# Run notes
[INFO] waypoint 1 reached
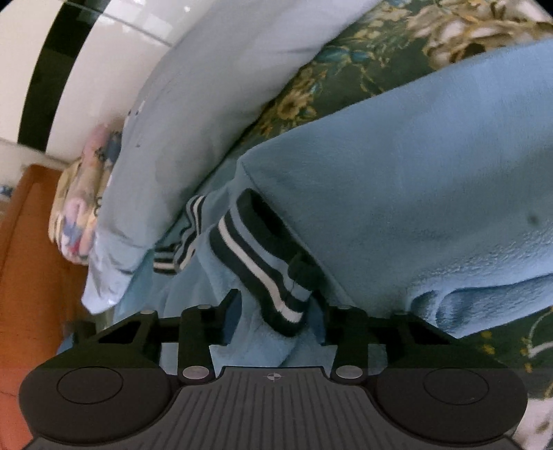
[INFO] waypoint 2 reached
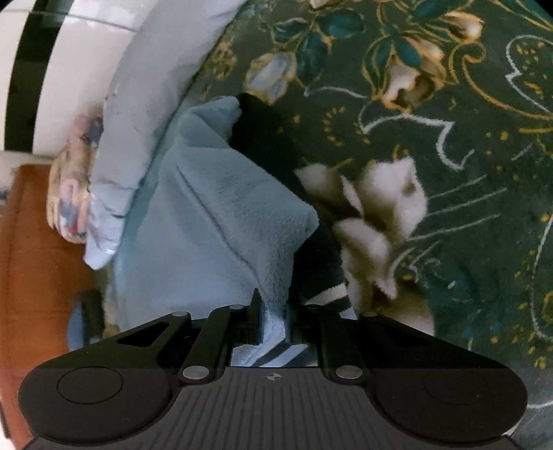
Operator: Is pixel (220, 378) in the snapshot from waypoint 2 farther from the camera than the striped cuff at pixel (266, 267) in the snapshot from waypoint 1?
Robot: No.
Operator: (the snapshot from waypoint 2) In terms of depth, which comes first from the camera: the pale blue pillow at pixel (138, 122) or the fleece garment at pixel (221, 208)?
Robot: The fleece garment.
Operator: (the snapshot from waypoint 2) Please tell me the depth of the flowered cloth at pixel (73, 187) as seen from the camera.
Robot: 847 millimeters.
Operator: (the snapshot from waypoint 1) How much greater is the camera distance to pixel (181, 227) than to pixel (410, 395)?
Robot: 309 millimeters.
